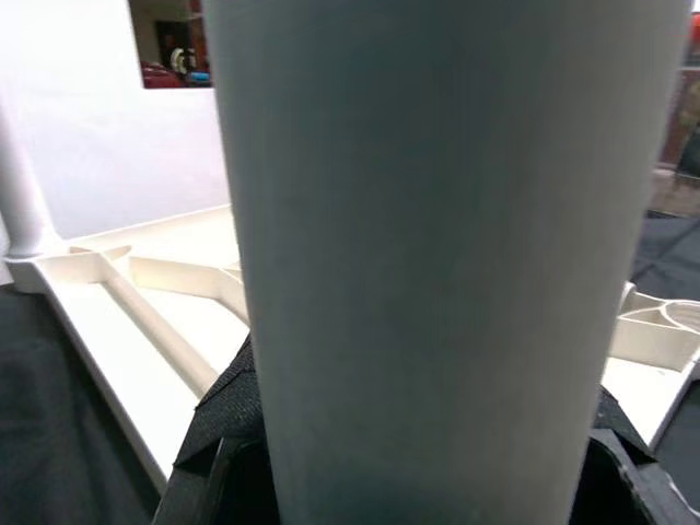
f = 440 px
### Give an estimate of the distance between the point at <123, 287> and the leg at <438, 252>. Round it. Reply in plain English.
Best guess: 0.35 m.

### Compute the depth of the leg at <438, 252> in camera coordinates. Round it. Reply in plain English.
It's about 0.05 m away.

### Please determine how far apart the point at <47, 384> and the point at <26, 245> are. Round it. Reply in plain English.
It comes to 0.19 m.

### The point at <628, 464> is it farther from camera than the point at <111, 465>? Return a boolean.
False

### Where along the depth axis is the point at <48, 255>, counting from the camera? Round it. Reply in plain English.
It's roughly 0.39 m from the lens.

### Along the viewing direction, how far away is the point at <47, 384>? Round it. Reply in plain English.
It's 0.27 m away.

